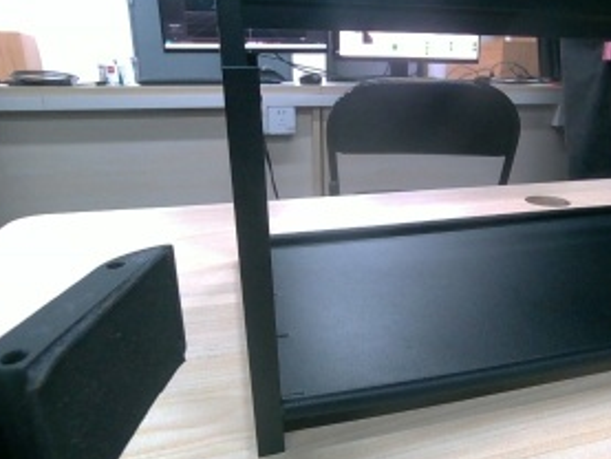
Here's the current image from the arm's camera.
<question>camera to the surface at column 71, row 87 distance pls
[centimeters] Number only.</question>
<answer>145.0</answer>
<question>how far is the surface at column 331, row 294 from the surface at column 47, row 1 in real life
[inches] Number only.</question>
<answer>86.4</answer>
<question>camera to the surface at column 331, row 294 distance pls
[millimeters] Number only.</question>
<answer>340</answer>
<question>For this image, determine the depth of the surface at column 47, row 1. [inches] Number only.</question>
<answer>79.7</answer>
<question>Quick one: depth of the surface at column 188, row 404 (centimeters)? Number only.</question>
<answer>24.7</answer>
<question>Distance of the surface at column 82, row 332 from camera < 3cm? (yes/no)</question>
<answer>No</answer>
